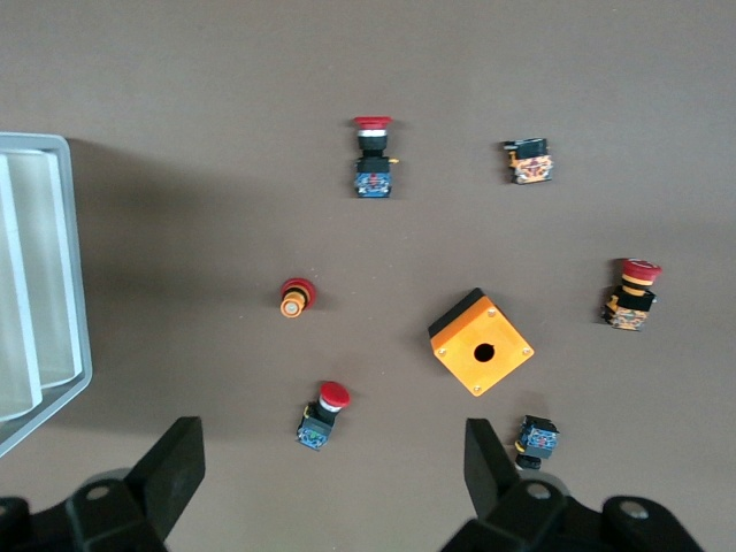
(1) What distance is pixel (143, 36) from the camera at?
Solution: Somewhere near 0.430 m.
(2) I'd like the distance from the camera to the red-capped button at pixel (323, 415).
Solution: Roughly 0.519 m.
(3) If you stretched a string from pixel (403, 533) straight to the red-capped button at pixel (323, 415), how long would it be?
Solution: Roughly 0.229 m in a straight line.
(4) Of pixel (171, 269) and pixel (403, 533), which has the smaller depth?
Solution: pixel (171, 269)
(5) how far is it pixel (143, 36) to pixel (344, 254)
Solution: My estimate is 0.291 m.
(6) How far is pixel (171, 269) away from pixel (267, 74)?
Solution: Straight line: 0.235 m.
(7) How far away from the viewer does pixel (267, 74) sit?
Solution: I'd estimate 0.439 m.
